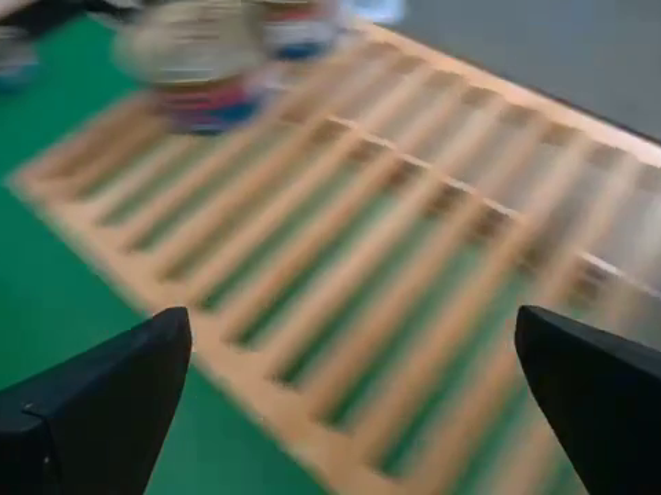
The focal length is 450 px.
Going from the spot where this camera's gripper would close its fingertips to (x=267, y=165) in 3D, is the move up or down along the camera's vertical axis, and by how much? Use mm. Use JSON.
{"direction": "up", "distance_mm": 68}

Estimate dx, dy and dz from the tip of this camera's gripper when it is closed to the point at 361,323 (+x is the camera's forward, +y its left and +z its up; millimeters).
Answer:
(108, -9, -18)

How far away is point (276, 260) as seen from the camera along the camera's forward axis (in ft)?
0.78

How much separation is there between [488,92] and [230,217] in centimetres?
18.0

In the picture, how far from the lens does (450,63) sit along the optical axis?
11.77 inches

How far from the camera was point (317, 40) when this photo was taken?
11.91 inches

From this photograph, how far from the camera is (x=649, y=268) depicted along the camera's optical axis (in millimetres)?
228

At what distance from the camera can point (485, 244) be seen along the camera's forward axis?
0.25m

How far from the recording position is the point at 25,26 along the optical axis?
626mm

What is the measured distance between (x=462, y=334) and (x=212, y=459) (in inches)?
8.85

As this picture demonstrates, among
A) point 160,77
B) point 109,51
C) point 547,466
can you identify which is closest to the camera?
point 547,466

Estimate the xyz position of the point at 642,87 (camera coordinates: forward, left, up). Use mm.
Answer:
(559, -383, 197)

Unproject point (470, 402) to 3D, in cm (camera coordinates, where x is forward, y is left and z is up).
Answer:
(19.8, -6.1, -6.8)

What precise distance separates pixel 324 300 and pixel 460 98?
0.522 ft

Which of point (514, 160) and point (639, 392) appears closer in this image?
point (639, 392)

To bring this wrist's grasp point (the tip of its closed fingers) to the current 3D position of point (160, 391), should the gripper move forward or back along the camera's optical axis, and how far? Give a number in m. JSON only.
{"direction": "back", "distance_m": 0.021}

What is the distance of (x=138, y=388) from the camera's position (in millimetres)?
79

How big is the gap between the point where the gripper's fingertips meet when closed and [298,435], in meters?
0.10

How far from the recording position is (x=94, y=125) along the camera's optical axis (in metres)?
0.29

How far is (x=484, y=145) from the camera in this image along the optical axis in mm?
270

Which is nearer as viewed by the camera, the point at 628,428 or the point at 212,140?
the point at 628,428

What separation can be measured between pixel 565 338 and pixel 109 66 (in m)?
0.66

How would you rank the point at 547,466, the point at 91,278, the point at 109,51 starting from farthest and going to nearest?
the point at 109,51 > the point at 91,278 > the point at 547,466

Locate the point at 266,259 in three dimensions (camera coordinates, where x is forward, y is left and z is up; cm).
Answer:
(24.4, 3.6, -0.6)

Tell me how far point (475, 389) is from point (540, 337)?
11.4cm

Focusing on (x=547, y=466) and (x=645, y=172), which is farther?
(x=645, y=172)

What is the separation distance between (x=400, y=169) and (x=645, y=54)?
53.9cm
